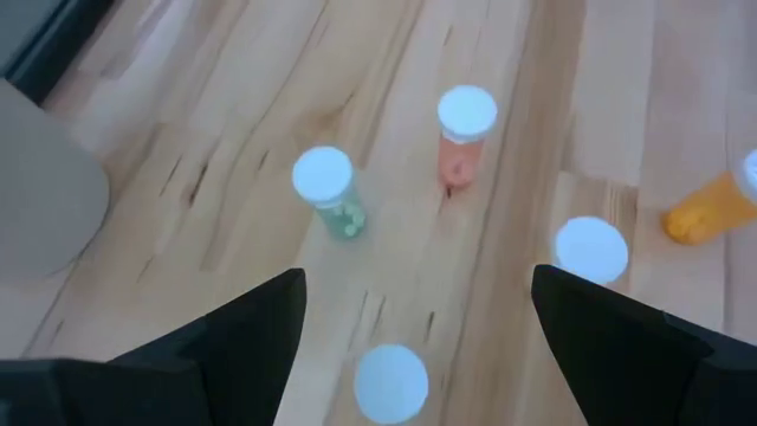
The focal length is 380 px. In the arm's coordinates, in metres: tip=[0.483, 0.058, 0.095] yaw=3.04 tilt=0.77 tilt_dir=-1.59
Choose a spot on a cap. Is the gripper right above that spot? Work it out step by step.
Cap: at (466, 110)
Where the gripper would land: (417, 329)
Offset right in the picture ≈ 0.025 m
Offset up in the picture ≈ 0.086 m
Picture right, in the arm's axes = (cos(yaw), sin(yaw)) = (cos(3.04), sin(3.04)) = (-0.995, 0.101)
Picture up, in the arm's axes = (-sin(yaw), cos(yaw)) = (-0.101, -0.995)
Move = offset right · picture right + offset up · picture up = 0.025 · (-0.995, 0.101) + 0.086 · (-0.101, -0.995) = (-0.034, -0.083) m
New position = tip + move = (0.483, 0.058) + (-0.034, -0.083) = (0.449, -0.025) m
Length of the move = √((-0.034)² + (-0.083)²) = 0.090 m
Lined up (within 0.02 m)? 0.090 ≥ 0.02, so no
